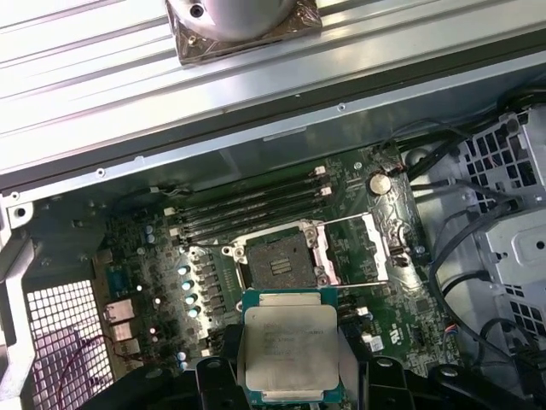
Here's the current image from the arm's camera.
i need the depth for the pale silvery square cpu at (288, 350)
Report lengths in centimetres. Just the number. 15.4
how far away is point (50, 230) from the camera in this shot
Report lengths in centimetres. Just the number. 22.0
Find which of point (226, 151) and point (269, 238) lies farther from the camera. point (269, 238)
depth check: point (156, 187) beyond point (269, 58)? Yes or no? No
I need to know: is the green circuit board at (140, 237) over 57 cm from the camera? Yes or no? No
Tell me the distance from the viewpoint to point (488, 114). Report lengths in centimetres. Just the number. 30.9
Length of the straight line joining the pale silvery square cpu at (288, 350) and the green circuit board at (140, 237)? Report lengths in centimetres. Just the number. 22.8
